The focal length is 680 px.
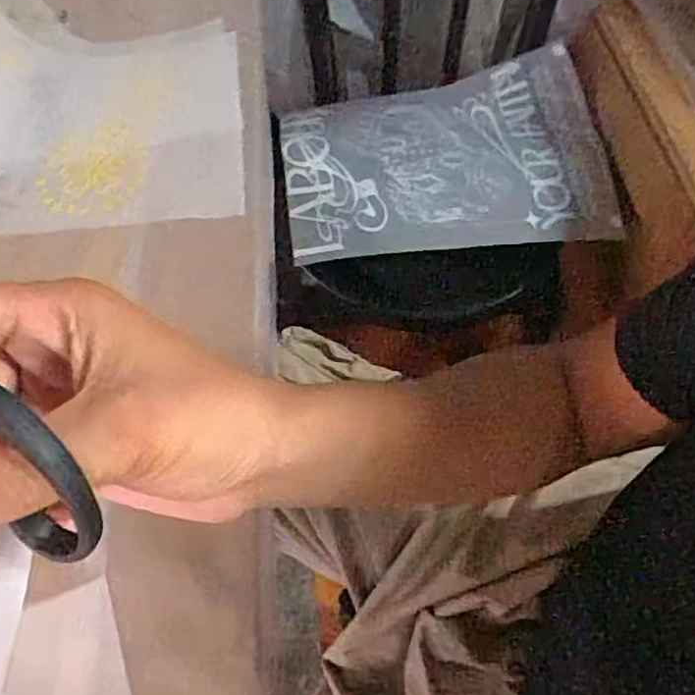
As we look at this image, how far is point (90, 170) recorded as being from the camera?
18.29 inches

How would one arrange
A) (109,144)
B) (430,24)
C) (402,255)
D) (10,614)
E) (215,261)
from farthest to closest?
(430,24), (402,255), (109,144), (215,261), (10,614)

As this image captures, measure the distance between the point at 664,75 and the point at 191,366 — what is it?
793mm

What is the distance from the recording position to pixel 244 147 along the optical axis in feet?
1.544

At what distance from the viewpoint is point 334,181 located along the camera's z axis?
850 millimetres

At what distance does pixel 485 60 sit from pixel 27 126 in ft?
2.389

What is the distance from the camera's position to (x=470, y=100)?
946mm

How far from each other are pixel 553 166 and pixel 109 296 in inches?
29.58

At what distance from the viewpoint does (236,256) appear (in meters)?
0.425

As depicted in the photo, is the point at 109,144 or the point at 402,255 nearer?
the point at 109,144

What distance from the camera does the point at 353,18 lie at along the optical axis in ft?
3.003

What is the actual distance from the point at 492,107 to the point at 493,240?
241 mm

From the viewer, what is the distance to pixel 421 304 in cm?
83.6

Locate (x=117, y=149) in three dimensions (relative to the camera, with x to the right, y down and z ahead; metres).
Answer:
(-0.162, -0.140, 0.472)

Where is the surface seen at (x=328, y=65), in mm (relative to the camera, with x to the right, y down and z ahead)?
(-28, -416, 984)

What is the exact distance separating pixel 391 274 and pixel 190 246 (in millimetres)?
415

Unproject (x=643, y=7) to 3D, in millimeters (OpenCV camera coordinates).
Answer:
(364, -419, 823)

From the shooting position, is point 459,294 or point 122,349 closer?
point 122,349

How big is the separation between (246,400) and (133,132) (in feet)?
1.063

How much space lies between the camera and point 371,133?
2.922ft

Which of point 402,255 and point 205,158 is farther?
point 402,255

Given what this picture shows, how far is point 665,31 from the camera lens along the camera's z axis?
811mm

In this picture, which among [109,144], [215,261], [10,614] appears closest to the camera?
[10,614]
